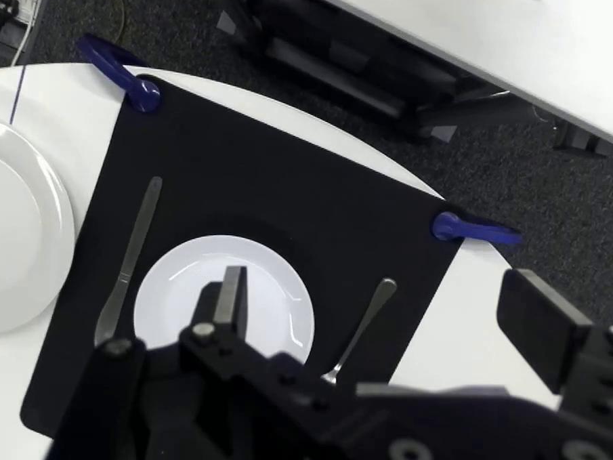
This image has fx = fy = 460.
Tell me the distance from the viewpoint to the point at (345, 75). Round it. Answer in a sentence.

Along the camera's viewing axis, the point at (345, 75) is 42 inches out.

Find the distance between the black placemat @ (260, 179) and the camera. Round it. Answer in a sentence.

The distance between the lens and the black placemat @ (260, 179) is 19 inches.

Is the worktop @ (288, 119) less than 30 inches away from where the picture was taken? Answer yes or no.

Yes

